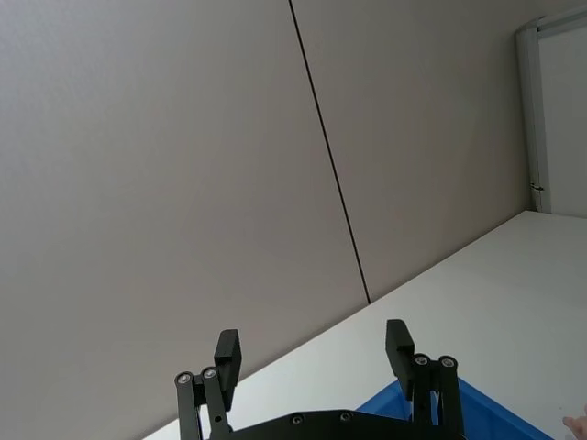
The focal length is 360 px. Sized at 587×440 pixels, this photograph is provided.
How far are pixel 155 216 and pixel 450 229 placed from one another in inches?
20.34

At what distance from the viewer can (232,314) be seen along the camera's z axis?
505 millimetres

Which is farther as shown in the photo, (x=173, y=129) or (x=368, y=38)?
(x=368, y=38)

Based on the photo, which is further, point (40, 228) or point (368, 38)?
point (368, 38)

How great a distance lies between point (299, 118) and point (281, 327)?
0.307m

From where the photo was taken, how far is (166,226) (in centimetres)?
44.8

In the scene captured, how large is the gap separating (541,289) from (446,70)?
37.8 cm

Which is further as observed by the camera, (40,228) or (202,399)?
(40,228)

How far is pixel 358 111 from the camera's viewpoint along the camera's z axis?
1.783 ft

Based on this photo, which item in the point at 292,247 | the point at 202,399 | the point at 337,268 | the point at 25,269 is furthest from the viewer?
the point at 337,268

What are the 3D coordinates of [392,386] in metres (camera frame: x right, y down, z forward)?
(0.093, 0.166, 0.346)

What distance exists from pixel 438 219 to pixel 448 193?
5.0cm

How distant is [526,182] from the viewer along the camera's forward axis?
747 mm

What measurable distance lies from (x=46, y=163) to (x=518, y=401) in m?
0.560

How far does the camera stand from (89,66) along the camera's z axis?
1.269ft

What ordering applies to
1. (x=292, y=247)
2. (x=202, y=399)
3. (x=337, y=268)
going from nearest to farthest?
(x=202, y=399) → (x=292, y=247) → (x=337, y=268)

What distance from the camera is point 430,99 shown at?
1.967 feet

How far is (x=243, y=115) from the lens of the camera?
468 millimetres

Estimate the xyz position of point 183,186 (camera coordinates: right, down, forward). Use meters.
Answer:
(-0.139, -0.035, 0.450)

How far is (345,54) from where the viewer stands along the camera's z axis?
1.703ft

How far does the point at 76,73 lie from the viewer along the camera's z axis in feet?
1.256

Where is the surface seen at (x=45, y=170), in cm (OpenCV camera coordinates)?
(-26.8, -4.8, 38.4)

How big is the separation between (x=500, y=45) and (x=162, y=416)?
2.669ft
